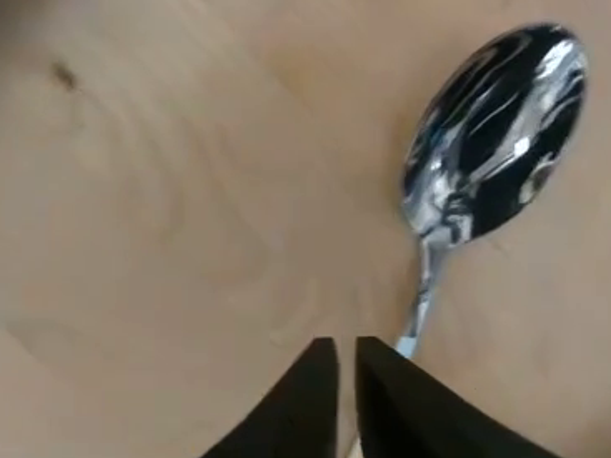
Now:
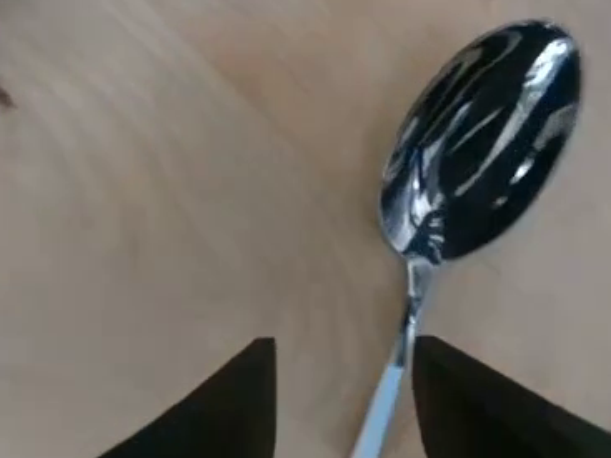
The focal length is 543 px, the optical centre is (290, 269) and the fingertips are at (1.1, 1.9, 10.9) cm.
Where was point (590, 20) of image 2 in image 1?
[600, 22]
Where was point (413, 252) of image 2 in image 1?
[431, 229]
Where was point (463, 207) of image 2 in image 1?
[476, 188]
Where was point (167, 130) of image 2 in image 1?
[213, 114]
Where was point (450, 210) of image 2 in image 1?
[467, 192]
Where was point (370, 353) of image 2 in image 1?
[385, 325]
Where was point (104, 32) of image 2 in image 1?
[161, 24]
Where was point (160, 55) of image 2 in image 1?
[210, 46]
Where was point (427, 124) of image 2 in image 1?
[447, 112]
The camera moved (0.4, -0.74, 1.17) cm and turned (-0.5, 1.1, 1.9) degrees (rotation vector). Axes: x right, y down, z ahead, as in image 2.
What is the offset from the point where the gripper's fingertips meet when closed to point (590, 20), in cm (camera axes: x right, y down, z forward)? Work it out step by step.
Match in image 1: (600, 22)
Lens distortion: small
Without the rotation = (600, 22) rotated by (0.5, -1.1, -1.9) degrees = (579, 9)
Parallax in x = 579 − 590 = -11 px
Pixels from centre = 579 − 290 = 289 px
Depth = (focal length × move right − pixels from centre × move ahead) ÷ parallax = (543 × 0.4 − 289 × 1.17) ÷ (-11) = (217.2 − 338.13) ÷ (-11) = -120.93 ÷ (-11) = 11.0 cm
Right of the camera = (x − centre x) × depth ÷ focal length = (590 − 290) × 11.0 ÷ 543 = 6.1 cm
Down from the camera = (y − centre y) × depth ÷ focal length = (20 − 269) × 11.0 ÷ 543 = -5.0 cm
From the fingertips = (right, down, depth) − fingertips = (6.1, -5.0, 11.0) − (1.1, 1.9, 10.9) = (5.0, -6.9, 0.1) cm
Is that point where the fingertips would close? no
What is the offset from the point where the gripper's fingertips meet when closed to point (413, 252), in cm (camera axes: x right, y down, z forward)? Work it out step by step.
Match in image 1: (431, 229)
Lens distortion: small
Without the rotation = (431, 229) rotated by (0.5, -1.1, -1.9) degrees = (419, 220)
Parallax in y = 220 − 252 = -32 px
Pixels from centre = 220 − 269 = -49 px
Depth = (focal length × move down − pixels from centre × move ahead) ÷ parallax = (543 × (-0.74) − (-49) × 1.17) ÷ (-32) = (-401.82 − (-57.33)) ÷ (-32) = -344.49 ÷ (-32) = 10.8 cm
Right of the camera = (x − centre x) × depth ÷ focal length = (413 − 290) × 10.8 ÷ 543 = 2.4 cm
Down from the camera = (y − centre y) × depth ÷ focal length = (252 − 269) × 10.8 ÷ 543 = -0.3 cm
From the fingertips = (right, down, depth) − fingertips = (2.4, -0.3, 10.8) − (1.1, 1.9, 10.9) = (1.3, -2.2, -0.1) cm
Is that point where the fingertips would close? no
